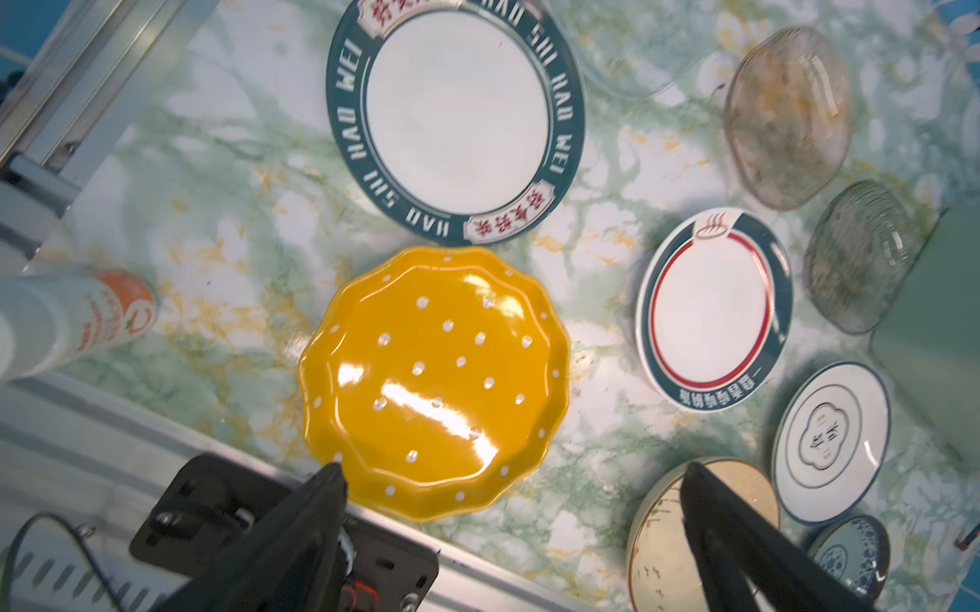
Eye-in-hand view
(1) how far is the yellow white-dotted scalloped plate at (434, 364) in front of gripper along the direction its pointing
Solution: about 0.156 m
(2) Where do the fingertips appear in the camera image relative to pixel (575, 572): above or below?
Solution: above
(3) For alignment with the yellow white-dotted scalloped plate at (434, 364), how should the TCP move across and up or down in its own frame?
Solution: 0.057 m to the left, then 0.086 m down
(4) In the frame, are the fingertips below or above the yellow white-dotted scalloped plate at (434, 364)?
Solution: below
